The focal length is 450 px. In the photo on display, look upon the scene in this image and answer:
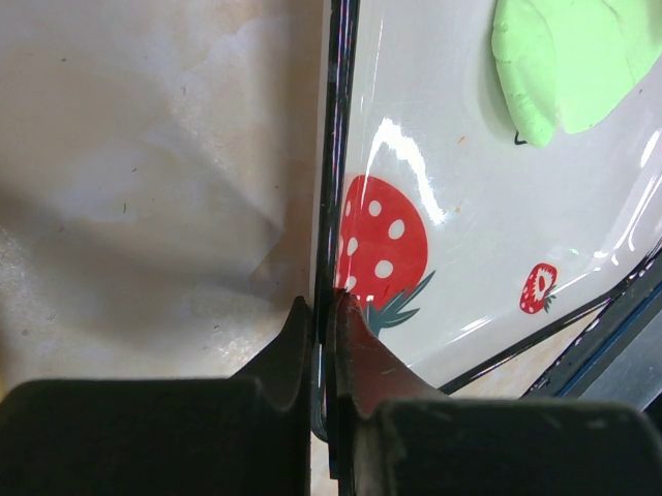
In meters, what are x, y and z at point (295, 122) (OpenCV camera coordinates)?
(-0.009, -0.033, 0.117)

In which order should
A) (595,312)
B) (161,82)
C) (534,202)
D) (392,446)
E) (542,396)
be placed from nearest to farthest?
(392,446) → (161,82) → (534,202) → (595,312) → (542,396)

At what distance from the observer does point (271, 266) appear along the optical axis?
0.455ft

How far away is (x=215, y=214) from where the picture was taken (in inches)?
4.67

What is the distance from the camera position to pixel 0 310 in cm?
10.0

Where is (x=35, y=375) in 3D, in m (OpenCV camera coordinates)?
(-0.076, 0.033, 0.114)

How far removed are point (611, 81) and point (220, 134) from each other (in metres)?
0.163

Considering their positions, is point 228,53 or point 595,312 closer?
point 228,53

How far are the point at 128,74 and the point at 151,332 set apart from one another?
70 millimetres

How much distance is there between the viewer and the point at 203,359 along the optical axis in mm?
143

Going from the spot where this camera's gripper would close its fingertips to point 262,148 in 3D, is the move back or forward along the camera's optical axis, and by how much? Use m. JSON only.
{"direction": "back", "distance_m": 0.033}

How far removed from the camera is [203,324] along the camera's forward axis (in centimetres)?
13.6

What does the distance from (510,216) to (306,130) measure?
118 mm

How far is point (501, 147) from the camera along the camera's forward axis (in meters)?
0.169

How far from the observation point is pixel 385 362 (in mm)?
93

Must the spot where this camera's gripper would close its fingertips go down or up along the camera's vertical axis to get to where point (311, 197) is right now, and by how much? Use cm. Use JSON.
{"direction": "up", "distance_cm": 3.4}

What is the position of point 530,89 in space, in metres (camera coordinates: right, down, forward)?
(0.067, -0.054, 0.150)

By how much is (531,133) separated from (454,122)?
0.114 ft

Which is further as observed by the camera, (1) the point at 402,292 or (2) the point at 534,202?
(2) the point at 534,202

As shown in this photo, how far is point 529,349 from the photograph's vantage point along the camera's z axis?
30.7 centimetres

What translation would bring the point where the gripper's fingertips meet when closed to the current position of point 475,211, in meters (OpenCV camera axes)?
(0.060, -0.034, 0.032)

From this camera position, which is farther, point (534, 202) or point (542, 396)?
point (542, 396)

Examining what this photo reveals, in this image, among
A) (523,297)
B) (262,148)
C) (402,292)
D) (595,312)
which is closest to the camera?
(262,148)

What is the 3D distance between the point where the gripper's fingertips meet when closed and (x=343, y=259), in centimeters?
1.6

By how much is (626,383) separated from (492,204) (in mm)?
503

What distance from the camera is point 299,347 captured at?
0.100m

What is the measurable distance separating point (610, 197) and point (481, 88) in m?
0.151
